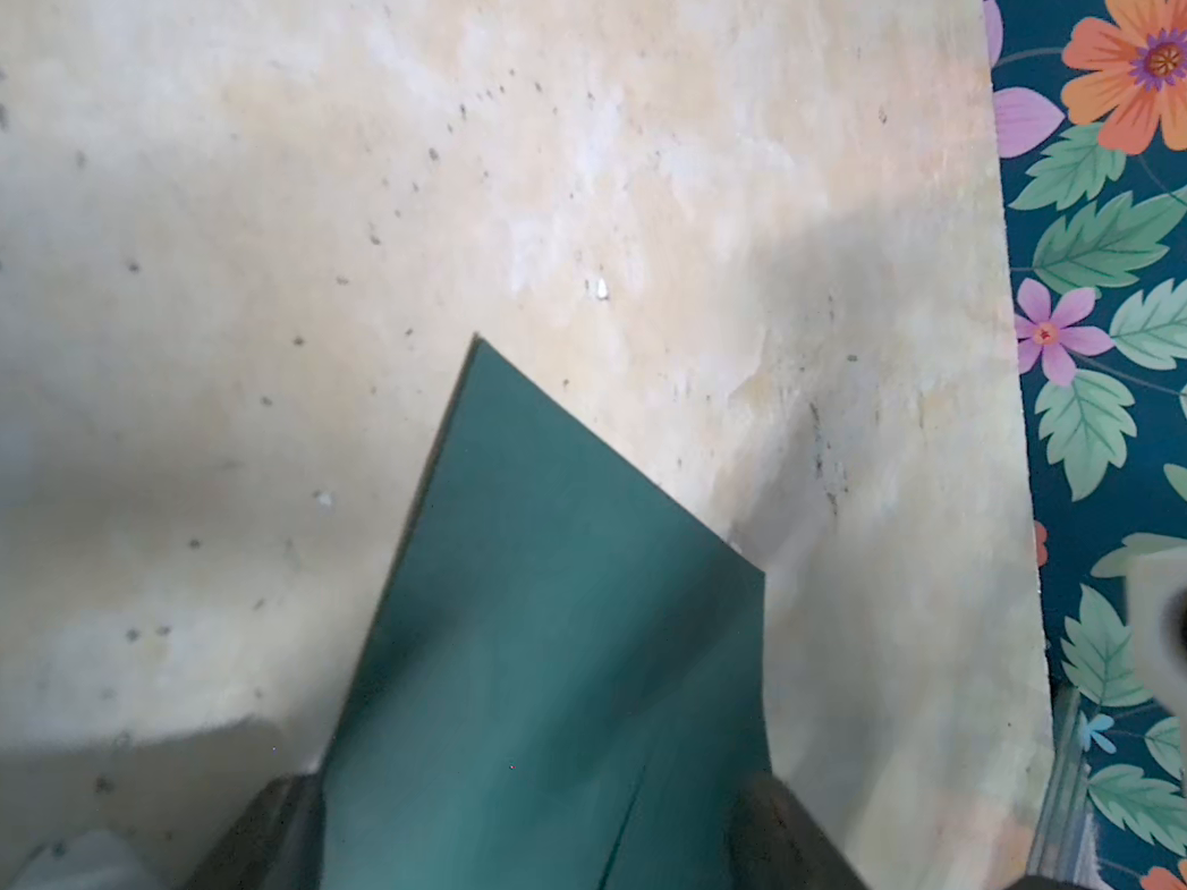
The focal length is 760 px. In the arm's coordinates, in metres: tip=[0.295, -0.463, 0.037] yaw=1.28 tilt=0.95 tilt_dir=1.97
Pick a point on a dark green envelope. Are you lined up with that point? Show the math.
Dark green envelope: pixel (545, 752)
Going straight down, the gripper lands at: (450, 775)
Offset right in the picture ≈ 0.022 m
Offset up in the picture ≈ -0.003 m
Picture right, in the arm's axes = (cos(yaw), sin(yaw)) = (cos(1.28), sin(1.28)) = (0.287, 0.958)
Picture up, in the arm's axes = (-sin(yaw), cos(yaw)) = (-0.958, 0.287)
Move = offset right × picture right + offset up × picture up = 0.022 × (0.287, 0.958) + (-0.003) × (-0.958, 0.287) = (0.009, 0.020) m
Target = tip + move = (0.295, -0.463) + (0.009, 0.020) = (0.304, -0.443) m
Distance to move = √(0.009² + 0.020²) = 0.022 m
Lined up (within 0.02 m)? 0.022 ≥ 0.02, so no
